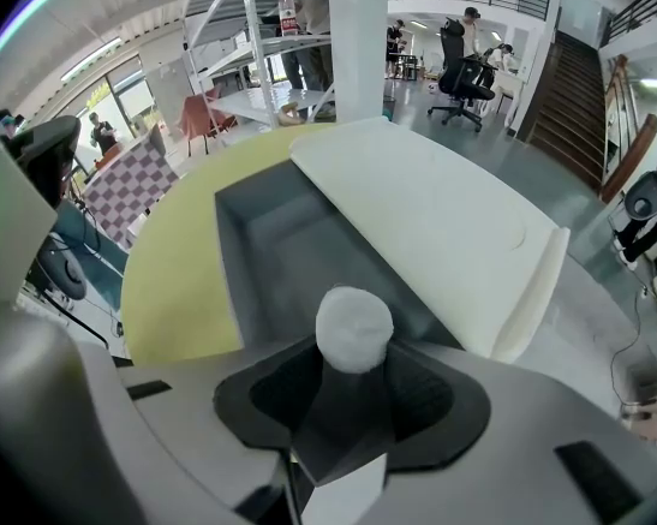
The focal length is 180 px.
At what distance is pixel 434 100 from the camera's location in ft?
6.475

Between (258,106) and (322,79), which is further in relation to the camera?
(322,79)

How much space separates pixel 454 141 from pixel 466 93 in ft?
2.094

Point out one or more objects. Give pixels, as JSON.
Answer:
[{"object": "open box", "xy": [280, 246]}]

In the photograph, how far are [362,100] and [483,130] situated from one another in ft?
5.846

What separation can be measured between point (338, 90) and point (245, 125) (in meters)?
2.253

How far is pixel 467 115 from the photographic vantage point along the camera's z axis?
1289 millimetres

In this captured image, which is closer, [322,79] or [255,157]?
[255,157]

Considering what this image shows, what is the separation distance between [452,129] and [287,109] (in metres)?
1.804

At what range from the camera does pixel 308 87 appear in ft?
4.879

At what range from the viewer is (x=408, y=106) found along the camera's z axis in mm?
1817

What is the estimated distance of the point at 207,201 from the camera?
297 mm

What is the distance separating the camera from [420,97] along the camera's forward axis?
81.15 inches

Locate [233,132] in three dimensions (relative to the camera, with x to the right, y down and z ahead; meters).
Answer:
(-1.490, -1.896, 2.213)

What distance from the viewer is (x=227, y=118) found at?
7.725 feet

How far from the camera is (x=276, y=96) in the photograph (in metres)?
1.186

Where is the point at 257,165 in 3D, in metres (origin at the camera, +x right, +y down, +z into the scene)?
(-0.154, -0.201, 0.343)
